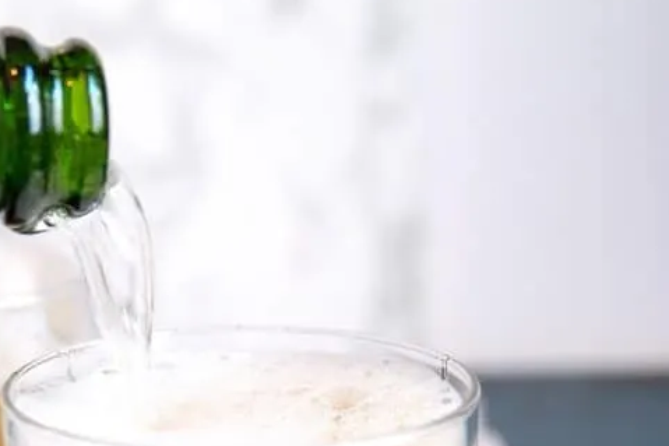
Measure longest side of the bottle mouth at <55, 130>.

2.9 cm

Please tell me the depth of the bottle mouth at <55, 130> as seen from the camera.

50.4 cm

